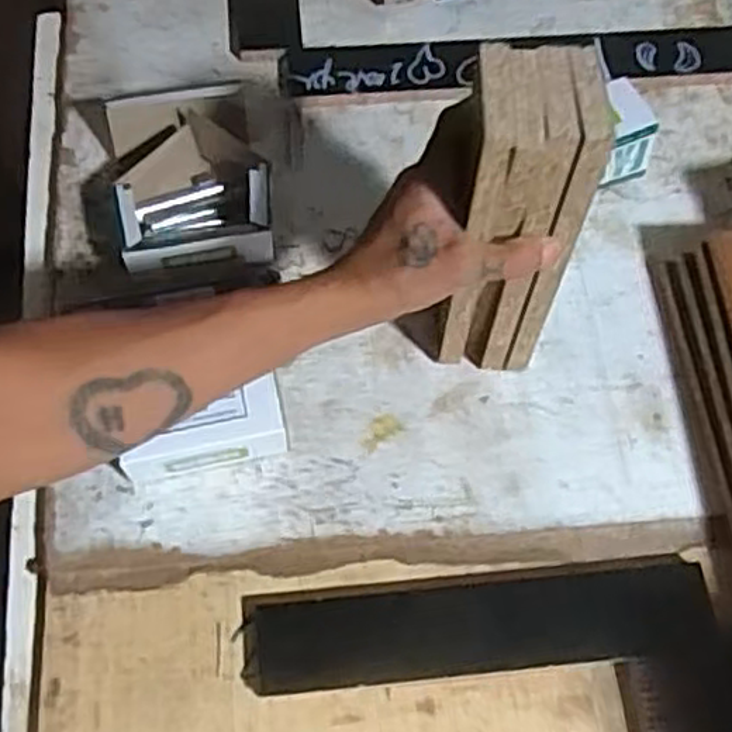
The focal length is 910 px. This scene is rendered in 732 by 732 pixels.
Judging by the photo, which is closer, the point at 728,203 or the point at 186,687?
the point at 186,687

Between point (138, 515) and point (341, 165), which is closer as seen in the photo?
point (138, 515)

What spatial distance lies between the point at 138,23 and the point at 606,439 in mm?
553

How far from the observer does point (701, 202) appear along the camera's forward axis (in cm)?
76.5

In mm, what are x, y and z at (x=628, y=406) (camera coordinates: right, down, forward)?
(195, 27, 687)

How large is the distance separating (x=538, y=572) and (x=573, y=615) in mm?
39

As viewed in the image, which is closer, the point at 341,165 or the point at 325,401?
the point at 325,401

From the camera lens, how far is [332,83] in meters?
0.777

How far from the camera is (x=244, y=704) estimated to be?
59.7cm

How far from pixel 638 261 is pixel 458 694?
0.361 m

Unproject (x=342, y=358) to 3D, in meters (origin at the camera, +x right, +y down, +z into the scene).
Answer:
(-0.018, -0.008, 0.689)

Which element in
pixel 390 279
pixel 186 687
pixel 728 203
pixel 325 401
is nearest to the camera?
pixel 390 279

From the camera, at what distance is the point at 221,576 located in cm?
62.5

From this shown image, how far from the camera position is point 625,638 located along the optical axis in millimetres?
606

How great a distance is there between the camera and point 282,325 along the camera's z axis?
0.512 meters

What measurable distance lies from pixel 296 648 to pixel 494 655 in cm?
12.7

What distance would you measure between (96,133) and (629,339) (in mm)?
462

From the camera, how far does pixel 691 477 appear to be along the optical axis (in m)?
0.668

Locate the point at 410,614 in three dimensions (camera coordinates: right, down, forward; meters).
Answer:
(0.029, 0.159, 0.612)

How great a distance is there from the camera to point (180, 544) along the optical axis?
0.631m

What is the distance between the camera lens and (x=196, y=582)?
2.043 feet

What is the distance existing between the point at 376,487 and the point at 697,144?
0.421m

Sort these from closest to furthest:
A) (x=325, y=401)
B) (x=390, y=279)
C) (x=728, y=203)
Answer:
1. (x=390, y=279)
2. (x=325, y=401)
3. (x=728, y=203)
